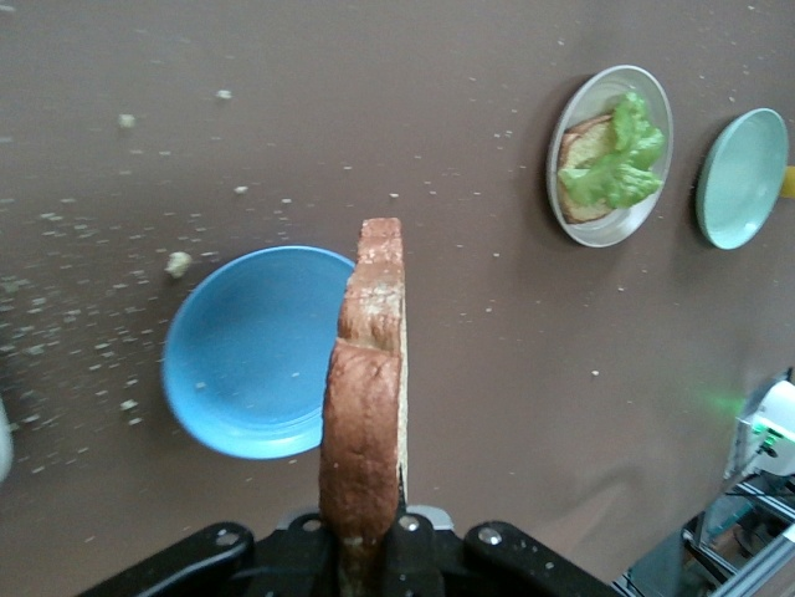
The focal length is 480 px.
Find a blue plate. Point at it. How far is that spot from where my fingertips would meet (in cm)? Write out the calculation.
Where the fingertips would meet: at (371, 485), depth ≈ 16.4 cm
Blue plate: at (250, 341), depth ≈ 41.5 cm
Ahead = object depth - fingertip depth = 41.5 - 16.4 = 25.1 cm
Right of the fingertips ≈ -12.0 cm
Down from the fingertips ≈ -3.0 cm
Straight-line distance = √(ahead² + right² + down²) = √(25.1² + (-12.0)² + (-3.0)²) = 28.0 cm
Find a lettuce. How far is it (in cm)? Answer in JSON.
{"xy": [619, 179], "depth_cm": 53.3}
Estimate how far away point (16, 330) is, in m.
0.33
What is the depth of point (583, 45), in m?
0.50
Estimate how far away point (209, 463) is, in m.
0.44
